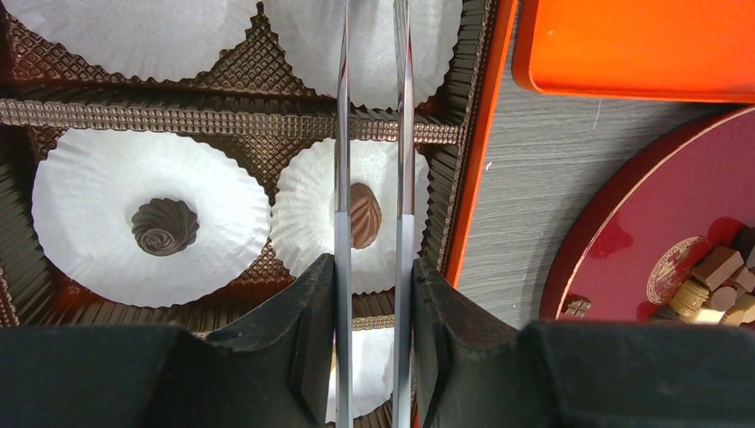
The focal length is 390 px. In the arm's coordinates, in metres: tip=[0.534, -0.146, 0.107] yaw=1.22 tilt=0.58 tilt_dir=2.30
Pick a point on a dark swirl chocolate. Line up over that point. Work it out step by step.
Dark swirl chocolate: pixel (164, 220)
Where the gripper would land: (370, 262)
Error right in the picture ≈ -0.085 m
Error up in the picture ≈ 0.002 m
Picture right, in the arm's axes = (cos(yaw), sin(yaw)) = (cos(1.22), sin(1.22)) = (0.344, 0.939)
Picture up, in the arm's axes = (-sin(yaw), cos(yaw)) = (-0.939, 0.344)
Move = error right × picture right + error up × picture up = -0.085 × (0.344, 0.939) + 0.002 × (-0.939, 0.344) = (-0.031, -0.079) m
Goal = tip + move = (0.534, -0.146) + (-0.031, -0.079) = (0.503, -0.225) m
Distance to move = √((-0.031)² + (-0.079)²) = 0.085 m
Already lined up (within 0.02 m)? 0.085 ≥ 0.02, so no
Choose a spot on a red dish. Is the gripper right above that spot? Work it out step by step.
Red dish: pixel (672, 209)
Where the gripper would land: (370, 262)
Error right in the picture ≈ 0.276 m
Error up in the picture ≈ -0.034 m, ignoring height (the point only appears above the landing spot because of the viewpoint)
Picture right, in the arm's axes = (cos(yaw), sin(yaw)) = (cos(1.22), sin(1.22)) = (0.344, 0.939)
Picture up, in the arm's axes = (-sin(yaw), cos(yaw)) = (-0.939, 0.344)
Move = error right × picture right + error up × picture up = 0.276 × (0.344, 0.939) + (-0.034) × (-0.939, 0.344) = (0.127, 0.247) m
Goal = tip + move = (0.534, -0.146) + (0.127, 0.247) = (0.661, 0.101) m
Distance to move = √(0.127² + 0.247²) = 0.278 m
Lined up (within 0.02 m)? 0.278 ≥ 0.02, so no
